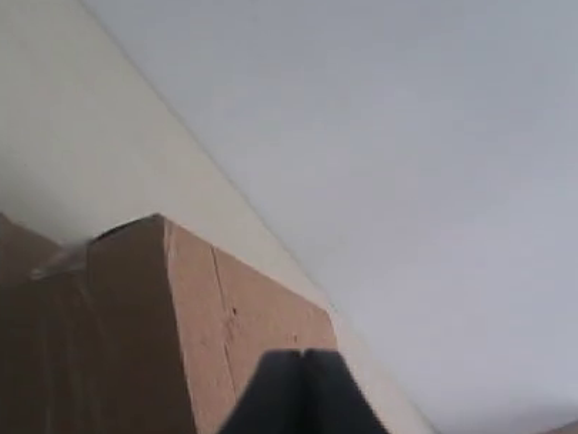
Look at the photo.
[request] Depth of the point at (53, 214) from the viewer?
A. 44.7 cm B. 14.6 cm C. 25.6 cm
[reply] A.
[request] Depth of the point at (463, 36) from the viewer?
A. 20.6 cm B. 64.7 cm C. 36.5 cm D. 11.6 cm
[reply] B.
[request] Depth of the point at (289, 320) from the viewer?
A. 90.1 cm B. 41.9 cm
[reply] B.
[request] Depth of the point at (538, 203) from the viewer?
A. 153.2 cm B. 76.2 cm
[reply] B.
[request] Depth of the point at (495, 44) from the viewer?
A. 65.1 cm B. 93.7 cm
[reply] A.
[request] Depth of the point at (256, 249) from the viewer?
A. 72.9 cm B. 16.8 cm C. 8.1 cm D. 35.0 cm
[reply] A.
